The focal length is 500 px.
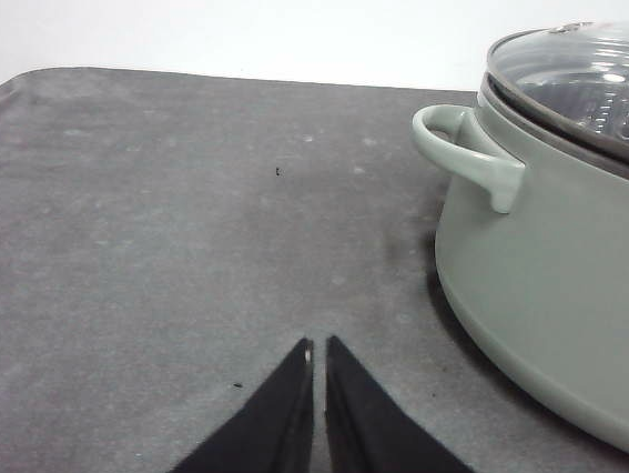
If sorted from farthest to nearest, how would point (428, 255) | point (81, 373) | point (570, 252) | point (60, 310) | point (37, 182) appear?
point (37, 182) → point (428, 255) → point (60, 310) → point (81, 373) → point (570, 252)

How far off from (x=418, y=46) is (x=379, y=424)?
2.270 feet

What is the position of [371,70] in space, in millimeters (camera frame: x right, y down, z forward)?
(81, -237, 715)

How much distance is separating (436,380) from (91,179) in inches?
13.13

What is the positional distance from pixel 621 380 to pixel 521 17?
0.613 meters

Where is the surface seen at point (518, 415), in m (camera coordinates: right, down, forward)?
(0.104, 0.091, 0.256)

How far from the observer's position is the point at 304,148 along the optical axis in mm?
526

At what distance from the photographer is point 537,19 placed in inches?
26.72

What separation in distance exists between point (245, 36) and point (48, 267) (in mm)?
464

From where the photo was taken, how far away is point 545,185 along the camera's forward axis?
8.09 inches

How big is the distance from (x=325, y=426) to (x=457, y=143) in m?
0.161

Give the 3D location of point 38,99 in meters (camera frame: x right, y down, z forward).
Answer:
(-0.324, -0.161, 0.600)

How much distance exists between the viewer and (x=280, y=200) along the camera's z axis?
42.9 cm

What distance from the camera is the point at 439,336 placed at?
0.301 m

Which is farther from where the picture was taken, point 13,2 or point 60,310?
point 13,2

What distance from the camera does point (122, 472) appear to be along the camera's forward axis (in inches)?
8.74

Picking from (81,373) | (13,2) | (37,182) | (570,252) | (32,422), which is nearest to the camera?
(570,252)

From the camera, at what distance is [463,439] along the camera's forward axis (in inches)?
9.57

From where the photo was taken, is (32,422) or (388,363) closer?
(32,422)

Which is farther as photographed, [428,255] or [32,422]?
[428,255]

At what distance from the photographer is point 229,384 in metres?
0.264

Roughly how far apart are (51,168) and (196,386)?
294mm

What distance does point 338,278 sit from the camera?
0.344 metres
